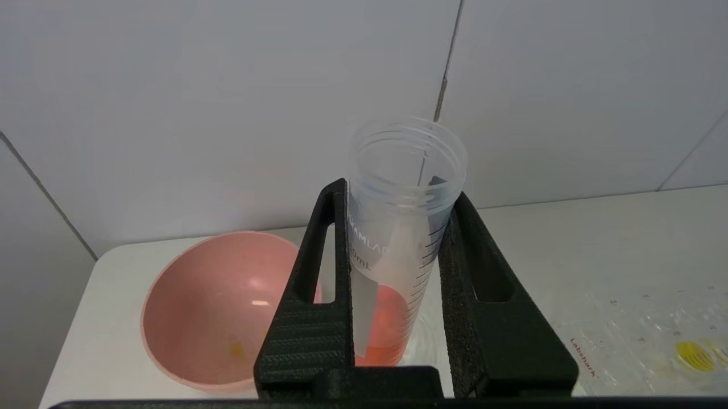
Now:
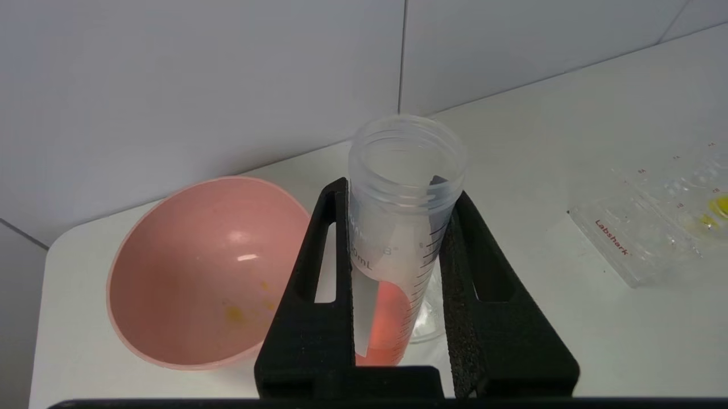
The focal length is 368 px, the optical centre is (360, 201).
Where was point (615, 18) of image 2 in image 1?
[612, 164]
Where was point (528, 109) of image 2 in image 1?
[527, 224]
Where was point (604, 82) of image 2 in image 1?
[599, 214]
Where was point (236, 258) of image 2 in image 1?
[251, 301]
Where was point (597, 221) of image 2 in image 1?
[568, 338]
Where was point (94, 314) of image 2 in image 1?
[119, 324]
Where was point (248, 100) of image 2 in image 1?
[292, 174]
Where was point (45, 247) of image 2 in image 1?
[95, 258]
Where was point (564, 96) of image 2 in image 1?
[561, 220]
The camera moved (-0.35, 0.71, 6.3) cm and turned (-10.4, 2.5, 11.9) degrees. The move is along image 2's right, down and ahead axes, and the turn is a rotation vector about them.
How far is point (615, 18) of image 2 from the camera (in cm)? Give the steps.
Match in image 1: (612, 164)
Lens distortion: small
Corrected for the turn = (612, 164) rotated by (10.4, -2.5, -11.9) degrees = (580, 45)
Shift in x = 580 - 615 = -35 px
Pixels from centre = 580 - 360 = 220 px
Depth = (focal length · move right - pixels from centre · move ahead) / shift = (368 · (-0.35) - 220 · 6.3) / (-35) = (-128.8 - 1386) / (-35) = -1514.8 / (-35) = 43.3 cm
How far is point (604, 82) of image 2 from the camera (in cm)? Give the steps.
Match in image 1: (599, 214)
Lens distortion: small
Corrected for the turn = (599, 214) rotated by (10.4, -2.5, -11.9) degrees = (572, 100)
Shift in x = 572 - 604 = -32 px
Pixels from centre = 572 - 360 = 212 px
Depth = (focal length · move right - pixels from centre · move ahead) / shift = (368 · (-0.35) - 212 · 6.3) / (-32) = (-128.8 - 1335.6) / (-32) = -1464.4 / (-32) = 45.8 cm
